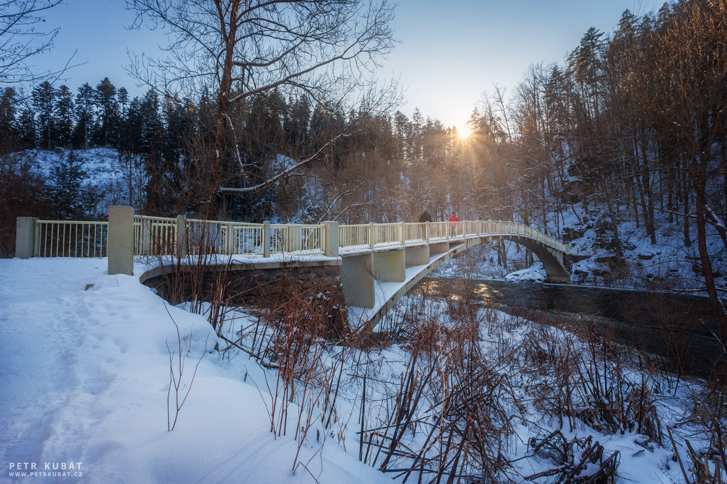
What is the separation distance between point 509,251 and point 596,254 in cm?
835

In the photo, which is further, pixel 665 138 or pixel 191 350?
pixel 665 138

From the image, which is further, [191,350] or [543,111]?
[543,111]

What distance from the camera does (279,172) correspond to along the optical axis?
35.7ft

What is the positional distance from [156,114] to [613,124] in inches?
1152

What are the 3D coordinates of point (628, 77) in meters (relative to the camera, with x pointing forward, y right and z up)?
(8.06, 7.31, 4.53)

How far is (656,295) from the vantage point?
834cm

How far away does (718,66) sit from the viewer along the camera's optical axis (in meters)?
6.55

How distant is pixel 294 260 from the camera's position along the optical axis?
260 inches

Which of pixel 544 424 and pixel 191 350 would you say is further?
pixel 544 424

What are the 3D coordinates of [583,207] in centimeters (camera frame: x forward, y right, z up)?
(2669, 2009, 314)

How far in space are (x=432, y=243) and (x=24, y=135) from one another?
4442cm

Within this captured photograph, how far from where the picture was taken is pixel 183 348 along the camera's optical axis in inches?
108

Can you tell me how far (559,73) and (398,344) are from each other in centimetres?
3776

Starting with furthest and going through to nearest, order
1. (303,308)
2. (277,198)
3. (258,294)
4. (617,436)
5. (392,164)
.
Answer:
1. (392,164)
2. (277,198)
3. (258,294)
4. (617,436)
5. (303,308)

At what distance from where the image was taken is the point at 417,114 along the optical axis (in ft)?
161

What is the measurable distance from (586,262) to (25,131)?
54461 mm

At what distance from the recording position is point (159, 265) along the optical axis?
4816mm

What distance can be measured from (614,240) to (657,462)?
24640 millimetres

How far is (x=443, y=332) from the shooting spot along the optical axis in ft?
12.8

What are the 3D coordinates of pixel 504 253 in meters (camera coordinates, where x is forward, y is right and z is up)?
(26.73, 12.86, -1.01)

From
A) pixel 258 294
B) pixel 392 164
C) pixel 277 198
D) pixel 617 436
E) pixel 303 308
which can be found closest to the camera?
pixel 303 308

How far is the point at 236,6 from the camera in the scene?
8.97 meters
